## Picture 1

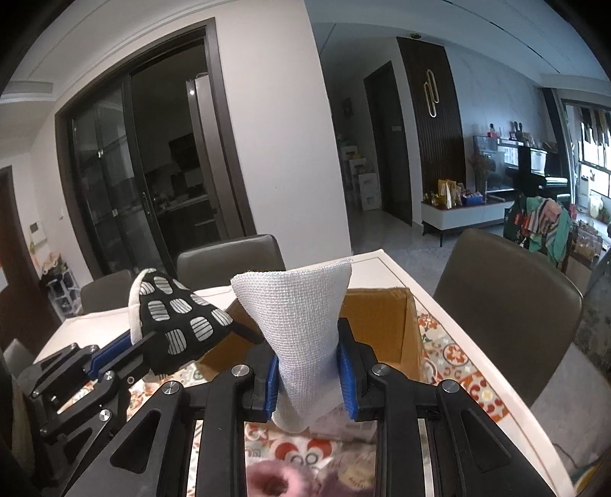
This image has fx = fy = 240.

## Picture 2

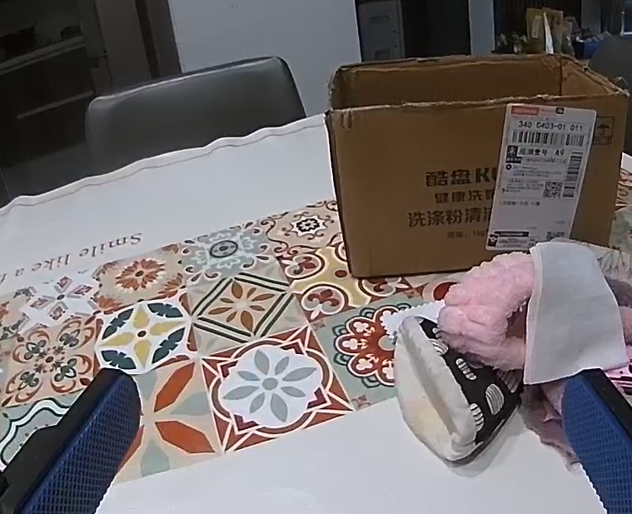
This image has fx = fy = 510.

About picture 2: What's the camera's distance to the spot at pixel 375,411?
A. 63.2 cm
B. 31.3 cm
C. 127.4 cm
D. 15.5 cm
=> B
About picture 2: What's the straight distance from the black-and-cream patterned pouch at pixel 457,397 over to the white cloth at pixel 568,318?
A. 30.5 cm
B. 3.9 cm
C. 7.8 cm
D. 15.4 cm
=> C
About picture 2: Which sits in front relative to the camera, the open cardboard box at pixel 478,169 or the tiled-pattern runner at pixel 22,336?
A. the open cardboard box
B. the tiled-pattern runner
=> A
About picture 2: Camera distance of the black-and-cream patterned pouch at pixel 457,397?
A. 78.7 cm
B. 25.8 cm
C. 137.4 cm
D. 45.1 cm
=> B
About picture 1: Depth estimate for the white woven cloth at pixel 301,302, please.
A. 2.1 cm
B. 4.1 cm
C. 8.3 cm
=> C
